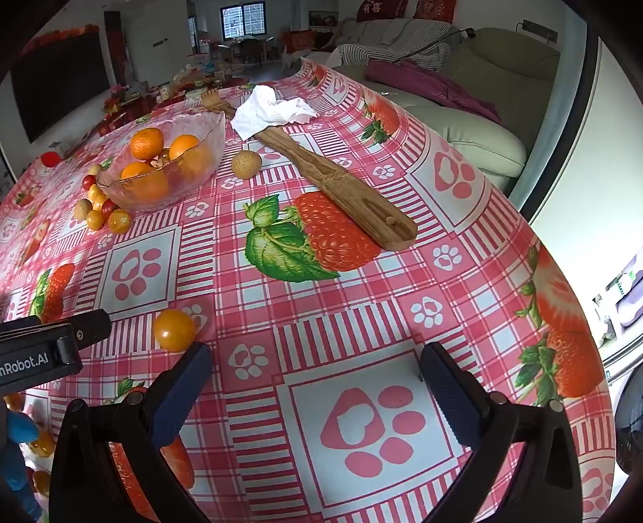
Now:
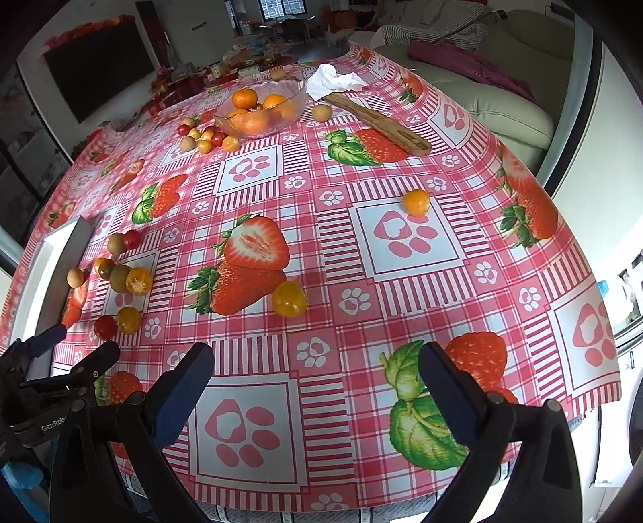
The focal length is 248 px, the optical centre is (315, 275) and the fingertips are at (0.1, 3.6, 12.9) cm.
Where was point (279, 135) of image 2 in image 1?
[183, 205]
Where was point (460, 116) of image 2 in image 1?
[466, 177]
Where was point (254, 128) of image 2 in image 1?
[148, 195]
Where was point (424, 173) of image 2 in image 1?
[408, 290]
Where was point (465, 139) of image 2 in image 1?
[472, 218]
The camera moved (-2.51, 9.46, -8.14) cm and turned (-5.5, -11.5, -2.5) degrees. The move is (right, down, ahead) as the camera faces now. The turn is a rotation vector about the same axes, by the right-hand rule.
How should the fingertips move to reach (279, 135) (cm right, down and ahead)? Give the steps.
In image 1: (183, 205)
Lens distortion: too large to triangulate
Depth by eye ~ 27.3 cm
Right of the camera ~ -4.5 cm
Down from the camera ~ -17.4 cm
From the fingertips = (right, down, depth) - fingertips = (-4.5, -17.4, 27.3) - (0.1, 3.6, 12.9) = (-4.6, -21.0, 14.4) cm
Between the fingers? no
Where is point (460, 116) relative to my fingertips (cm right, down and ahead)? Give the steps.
In image 1: (466, 177)
Lens distortion: too large to triangulate
Depth by eye ~ 18.3 cm
Right of the camera ~ 15.0 cm
Down from the camera ~ -16.4 cm
From the fingertips = (right, down, depth) - fingertips = (15.0, -16.4, 18.3) - (0.1, 3.6, 12.9) = (14.9, -20.0, 5.4) cm
Between the fingers? no
